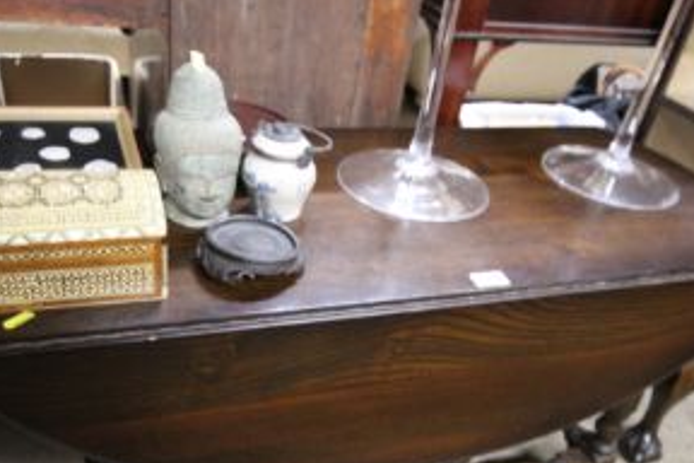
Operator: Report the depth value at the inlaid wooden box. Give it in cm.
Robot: roughly 90.4 cm
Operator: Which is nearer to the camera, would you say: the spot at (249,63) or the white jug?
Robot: the white jug
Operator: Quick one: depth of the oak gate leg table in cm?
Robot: roughly 107.0 cm
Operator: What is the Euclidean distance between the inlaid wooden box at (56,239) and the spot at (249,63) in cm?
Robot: roughly 55.4 cm
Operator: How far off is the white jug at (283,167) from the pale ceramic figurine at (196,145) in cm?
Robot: roughly 11.9 cm
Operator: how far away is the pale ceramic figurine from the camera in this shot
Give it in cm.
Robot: roughly 103.9 cm
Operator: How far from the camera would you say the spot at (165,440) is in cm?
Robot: roughly 105.6 cm
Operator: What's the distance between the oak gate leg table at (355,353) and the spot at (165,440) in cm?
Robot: roughly 25.5 cm
